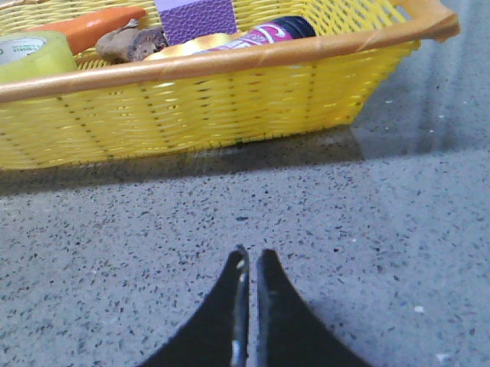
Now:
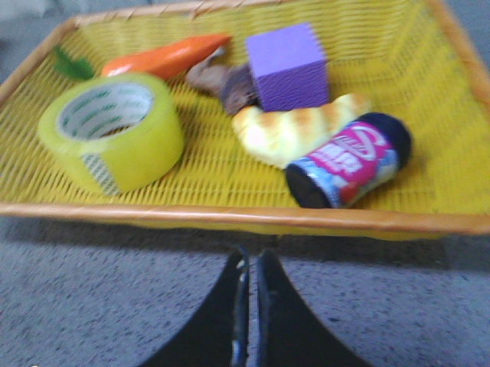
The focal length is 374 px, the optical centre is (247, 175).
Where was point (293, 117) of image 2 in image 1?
[198, 39]
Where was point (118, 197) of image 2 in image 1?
[1, 147]
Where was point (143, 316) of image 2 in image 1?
[6, 249]
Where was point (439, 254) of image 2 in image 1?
[357, 148]
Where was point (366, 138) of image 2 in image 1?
[265, 32]
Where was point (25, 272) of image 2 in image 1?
out of view
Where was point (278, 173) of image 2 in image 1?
hidden
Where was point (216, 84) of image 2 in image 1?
[125, 43]
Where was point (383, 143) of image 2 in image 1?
[283, 35]
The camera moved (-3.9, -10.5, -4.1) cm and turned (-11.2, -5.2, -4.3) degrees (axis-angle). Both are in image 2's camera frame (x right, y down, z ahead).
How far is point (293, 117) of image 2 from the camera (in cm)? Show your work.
Match in image 1: (198, 39)
Lens distortion: small
Without the rotation = (198, 39) rotated by (11.2, 5.2, 4.3) degrees = (243, -52)
Disparity in y = -52 − 117 = -169 px
Pixels from centre = -52 − 175 = -227 px
Depth = (focal length × move down − pixels from centre × move ahead) / disparity = (374 × (-10.5) − (-227) × (-4.1)) / (-169) = (-3927 − 930.7) / (-169) = -4857.7 / (-169) = 28.7 cm
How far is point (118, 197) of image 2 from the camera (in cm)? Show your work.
Match in image 1: (1, 147)
Lens distortion: small
Without the rotation = (1, 147) rotated by (11.2, 5.2, 4.3) degrees = (44, 58)
Disparity in y = 58 − 197 = -139 px
Pixels from centre = 58 − 175 = -117 px
Depth = (focal length × move down − pixels from centre × move ahead) / disparity = (374 × (-10.5) − (-117) × (-4.1)) / (-139) = (-3927 − 479.7) / (-139) = -4406.7 / (-139) = 31.7 cm
